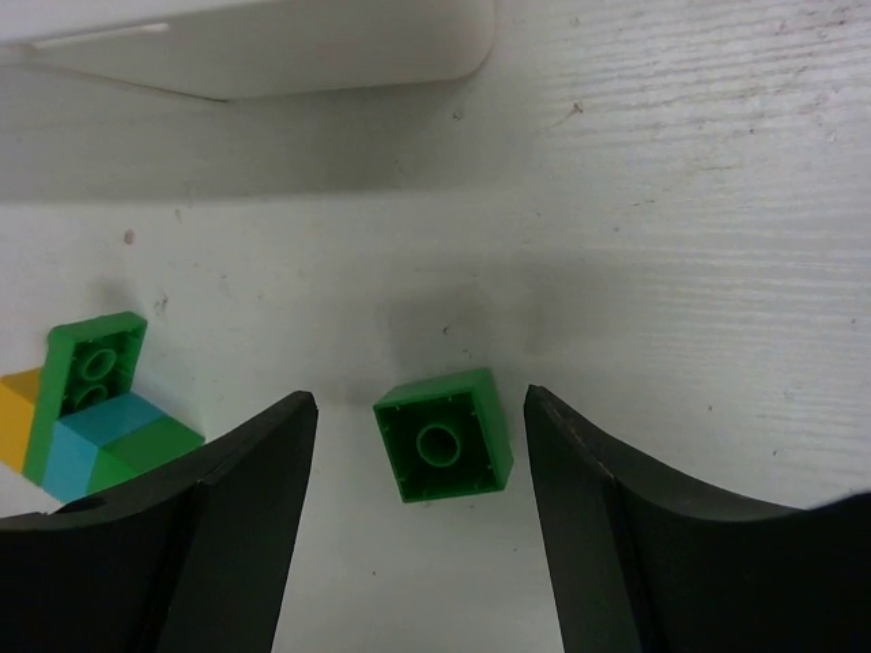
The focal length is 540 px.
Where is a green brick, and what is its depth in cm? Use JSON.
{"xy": [442, 425], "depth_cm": 15.4}
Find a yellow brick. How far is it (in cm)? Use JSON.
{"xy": [19, 388], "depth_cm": 18.9}
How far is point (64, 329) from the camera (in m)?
0.179
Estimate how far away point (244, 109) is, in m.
0.172
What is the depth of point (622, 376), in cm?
15.8
